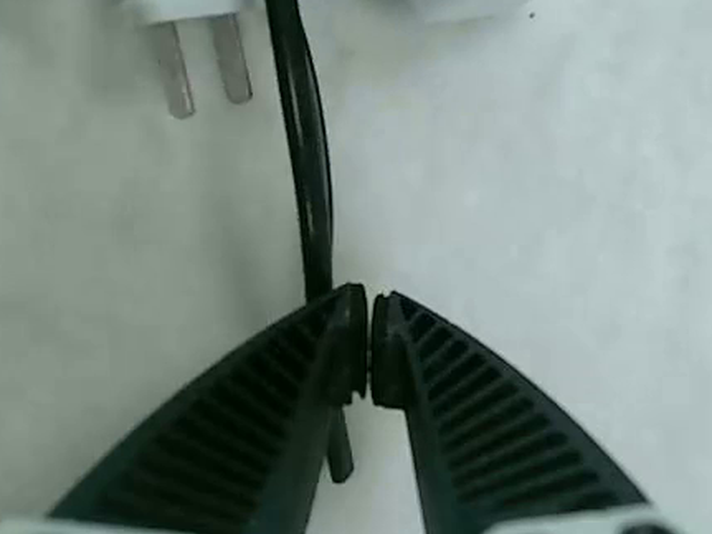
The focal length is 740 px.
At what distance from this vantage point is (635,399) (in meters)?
0.135

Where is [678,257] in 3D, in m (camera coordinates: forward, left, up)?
(0.135, -0.060, 0.002)

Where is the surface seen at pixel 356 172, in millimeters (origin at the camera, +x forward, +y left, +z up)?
(135, 0, 17)

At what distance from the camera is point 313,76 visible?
127mm

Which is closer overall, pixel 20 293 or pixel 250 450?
pixel 250 450

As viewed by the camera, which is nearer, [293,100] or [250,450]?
[250,450]

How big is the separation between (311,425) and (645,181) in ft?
0.253

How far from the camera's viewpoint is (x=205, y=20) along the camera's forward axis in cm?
13.8

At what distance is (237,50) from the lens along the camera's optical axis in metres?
0.137

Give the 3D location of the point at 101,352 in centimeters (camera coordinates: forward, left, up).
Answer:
(13.8, 4.5, -1.5)

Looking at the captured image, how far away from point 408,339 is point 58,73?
8.1 cm

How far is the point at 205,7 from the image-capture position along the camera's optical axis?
129 millimetres

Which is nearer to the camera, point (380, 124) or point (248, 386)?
point (248, 386)

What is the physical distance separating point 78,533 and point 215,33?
9.2 cm

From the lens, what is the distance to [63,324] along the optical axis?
0.138m

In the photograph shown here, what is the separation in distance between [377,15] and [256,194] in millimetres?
40

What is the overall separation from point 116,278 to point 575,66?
0.093 meters

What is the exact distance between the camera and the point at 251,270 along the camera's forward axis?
5.41 inches

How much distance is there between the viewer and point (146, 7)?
0.125 m

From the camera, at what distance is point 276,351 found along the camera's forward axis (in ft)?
0.380

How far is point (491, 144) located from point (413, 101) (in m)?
0.017
